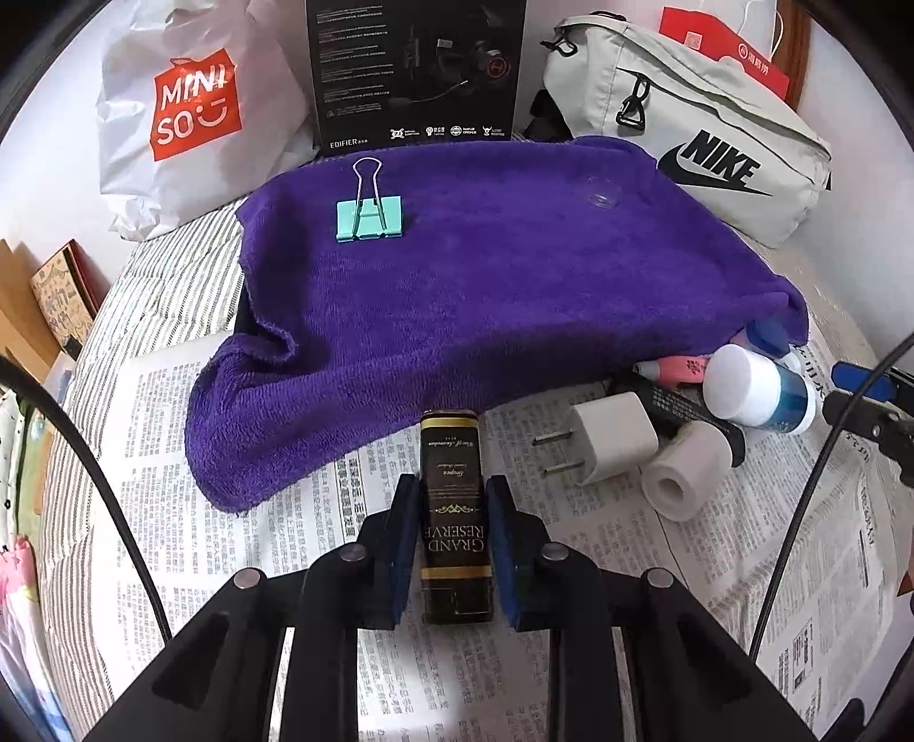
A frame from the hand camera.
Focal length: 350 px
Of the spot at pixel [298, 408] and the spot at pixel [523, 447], the spot at pixel [523, 447] is lower.
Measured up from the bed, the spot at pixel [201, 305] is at 0 centimeters.
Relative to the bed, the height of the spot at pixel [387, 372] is 4 centimeters.
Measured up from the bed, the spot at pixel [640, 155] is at 5 centimeters.
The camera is 13 centimeters above the bed.
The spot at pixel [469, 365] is 3 centimeters above the bed.
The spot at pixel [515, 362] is 3 centimeters above the bed.
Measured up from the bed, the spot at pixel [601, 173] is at 3 centimeters.
